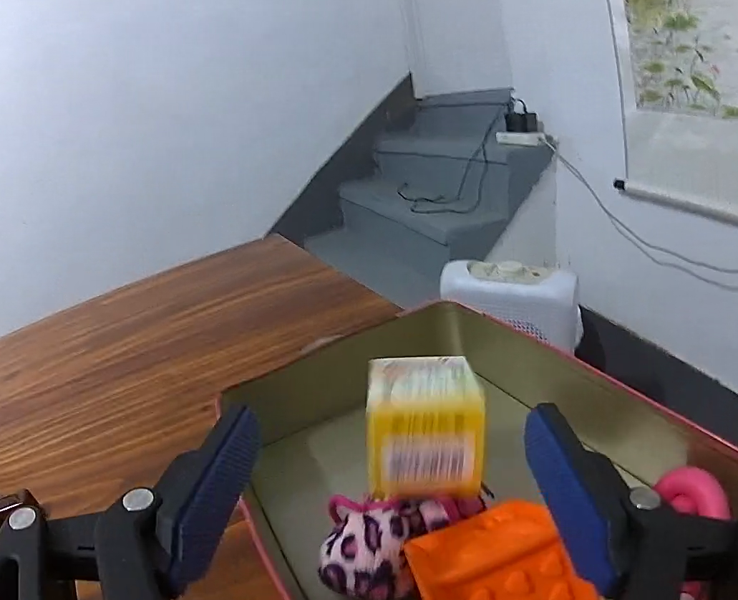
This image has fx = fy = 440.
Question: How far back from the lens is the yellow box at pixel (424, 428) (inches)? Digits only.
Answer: 6.3

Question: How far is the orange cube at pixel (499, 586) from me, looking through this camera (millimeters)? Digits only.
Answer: 118

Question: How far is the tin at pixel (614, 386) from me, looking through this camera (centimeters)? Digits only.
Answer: 19.9

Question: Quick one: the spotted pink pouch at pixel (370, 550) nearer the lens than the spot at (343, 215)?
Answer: yes

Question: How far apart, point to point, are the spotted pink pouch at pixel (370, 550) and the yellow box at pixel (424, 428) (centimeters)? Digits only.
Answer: 5.5

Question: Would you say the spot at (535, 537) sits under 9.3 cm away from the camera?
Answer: no

